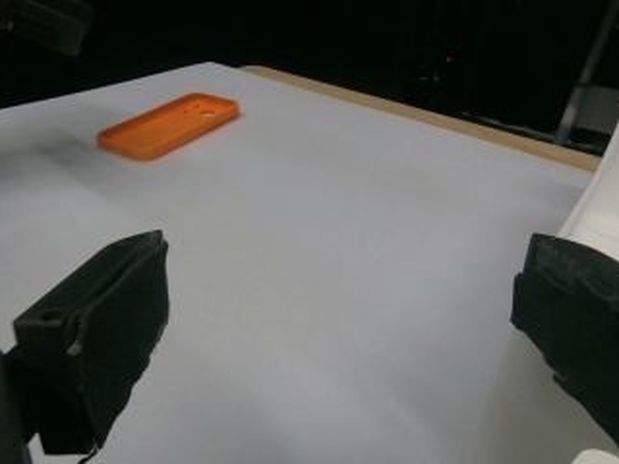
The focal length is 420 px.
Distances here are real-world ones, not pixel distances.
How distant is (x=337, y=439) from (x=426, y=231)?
0.175 m

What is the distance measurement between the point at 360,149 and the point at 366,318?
228 mm

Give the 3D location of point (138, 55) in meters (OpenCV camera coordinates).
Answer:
(-0.422, -0.436, 1.019)

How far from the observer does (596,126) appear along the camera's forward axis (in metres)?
1.518

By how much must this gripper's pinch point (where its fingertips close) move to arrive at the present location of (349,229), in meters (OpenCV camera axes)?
(0.023, -0.008, 0.199)

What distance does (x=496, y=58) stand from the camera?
1738 millimetres

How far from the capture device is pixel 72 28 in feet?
0.904

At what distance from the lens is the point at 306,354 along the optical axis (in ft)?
0.717

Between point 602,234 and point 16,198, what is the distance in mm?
451

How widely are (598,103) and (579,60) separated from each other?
0.232 meters

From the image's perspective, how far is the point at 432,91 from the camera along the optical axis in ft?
6.187

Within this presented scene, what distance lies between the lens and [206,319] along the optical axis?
0.235 metres

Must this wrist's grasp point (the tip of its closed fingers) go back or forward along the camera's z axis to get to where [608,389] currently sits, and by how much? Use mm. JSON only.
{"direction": "back", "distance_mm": 43}

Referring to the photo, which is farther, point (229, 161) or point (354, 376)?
point (229, 161)

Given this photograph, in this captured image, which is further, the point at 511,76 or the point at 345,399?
the point at 511,76

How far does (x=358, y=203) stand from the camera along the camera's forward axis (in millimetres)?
341

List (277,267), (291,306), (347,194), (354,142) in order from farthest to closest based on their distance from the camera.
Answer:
1. (354,142)
2. (347,194)
3. (277,267)
4. (291,306)

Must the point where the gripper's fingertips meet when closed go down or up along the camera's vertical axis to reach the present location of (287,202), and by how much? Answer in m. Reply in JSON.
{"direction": "up", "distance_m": 0.030}

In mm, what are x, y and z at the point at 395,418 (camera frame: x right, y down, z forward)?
(39, 85, 192)

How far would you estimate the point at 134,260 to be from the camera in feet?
0.256

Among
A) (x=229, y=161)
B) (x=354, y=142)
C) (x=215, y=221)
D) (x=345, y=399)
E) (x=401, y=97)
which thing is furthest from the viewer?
(x=401, y=97)

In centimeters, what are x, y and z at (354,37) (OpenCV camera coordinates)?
(16.6, -71.5, 154.4)

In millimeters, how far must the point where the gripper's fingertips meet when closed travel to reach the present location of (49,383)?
70

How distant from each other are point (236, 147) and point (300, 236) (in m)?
0.161

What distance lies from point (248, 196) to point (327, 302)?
5.22 inches

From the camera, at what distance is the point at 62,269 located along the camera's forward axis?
264 millimetres

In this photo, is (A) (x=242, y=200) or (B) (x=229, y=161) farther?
(B) (x=229, y=161)
